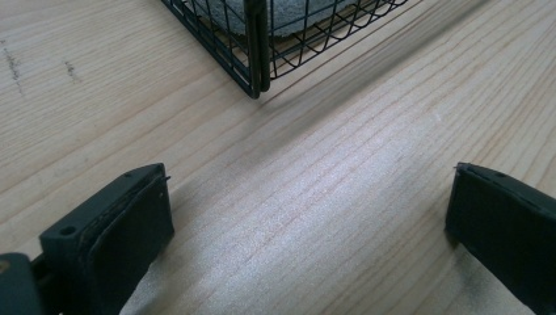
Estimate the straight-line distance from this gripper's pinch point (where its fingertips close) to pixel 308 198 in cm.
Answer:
1.2

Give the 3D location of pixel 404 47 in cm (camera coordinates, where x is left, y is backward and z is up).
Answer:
(-6.1, -13.7, 5.3)

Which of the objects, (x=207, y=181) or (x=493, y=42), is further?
(x=493, y=42)

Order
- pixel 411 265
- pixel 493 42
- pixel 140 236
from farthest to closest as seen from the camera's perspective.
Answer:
pixel 493 42 → pixel 411 265 → pixel 140 236

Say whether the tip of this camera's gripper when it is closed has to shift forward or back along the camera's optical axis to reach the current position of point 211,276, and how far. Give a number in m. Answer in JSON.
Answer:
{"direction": "back", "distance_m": 0.021}

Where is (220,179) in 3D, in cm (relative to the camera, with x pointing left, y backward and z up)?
(2.2, -10.8, -0.8)

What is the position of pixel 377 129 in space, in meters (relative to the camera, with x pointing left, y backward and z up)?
(-0.041, -0.117, 0.012)

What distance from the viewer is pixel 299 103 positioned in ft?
0.41

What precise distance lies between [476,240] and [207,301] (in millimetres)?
80

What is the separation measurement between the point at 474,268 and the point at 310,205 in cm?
5.7

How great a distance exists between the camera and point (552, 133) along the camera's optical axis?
0.12 m

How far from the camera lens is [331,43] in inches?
5.49

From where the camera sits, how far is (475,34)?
14.1cm

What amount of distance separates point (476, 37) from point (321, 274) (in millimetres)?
137

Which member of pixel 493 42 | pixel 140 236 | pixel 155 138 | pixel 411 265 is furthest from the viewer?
pixel 493 42

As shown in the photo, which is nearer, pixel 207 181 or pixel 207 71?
pixel 207 181

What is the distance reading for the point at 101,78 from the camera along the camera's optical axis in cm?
13.2

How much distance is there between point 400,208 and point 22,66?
181 millimetres

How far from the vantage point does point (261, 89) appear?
114 millimetres

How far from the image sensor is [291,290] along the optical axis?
0.296ft

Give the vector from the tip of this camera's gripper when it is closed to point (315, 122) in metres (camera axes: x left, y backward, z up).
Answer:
(-0.006, -0.006, 0.022)

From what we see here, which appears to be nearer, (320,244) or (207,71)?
(320,244)

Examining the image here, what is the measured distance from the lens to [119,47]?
0.14 metres

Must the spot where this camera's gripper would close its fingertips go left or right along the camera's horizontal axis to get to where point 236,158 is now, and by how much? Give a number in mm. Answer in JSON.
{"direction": "left", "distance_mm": 26}

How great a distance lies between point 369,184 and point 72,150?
11.8cm

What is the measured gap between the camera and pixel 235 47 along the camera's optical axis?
14.0cm
